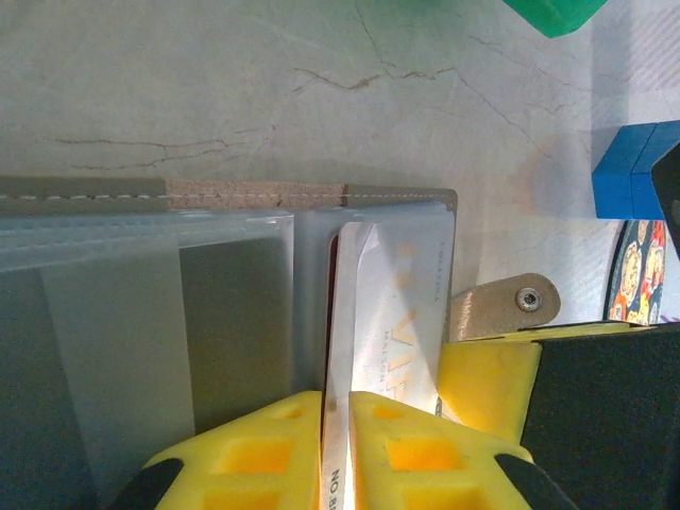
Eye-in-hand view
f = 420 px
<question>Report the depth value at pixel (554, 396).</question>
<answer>Close to 10.6 centimetres.</answer>
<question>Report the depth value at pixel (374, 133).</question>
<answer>Close to 11.8 centimetres.</answer>
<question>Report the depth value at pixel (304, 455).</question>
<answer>Close to 6.4 centimetres.</answer>
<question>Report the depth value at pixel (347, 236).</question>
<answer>Close to 9.5 centimetres.</answer>
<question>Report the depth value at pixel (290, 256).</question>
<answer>Close to 9.5 centimetres.</answer>
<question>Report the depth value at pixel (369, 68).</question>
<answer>Close to 11.5 centimetres.</answer>
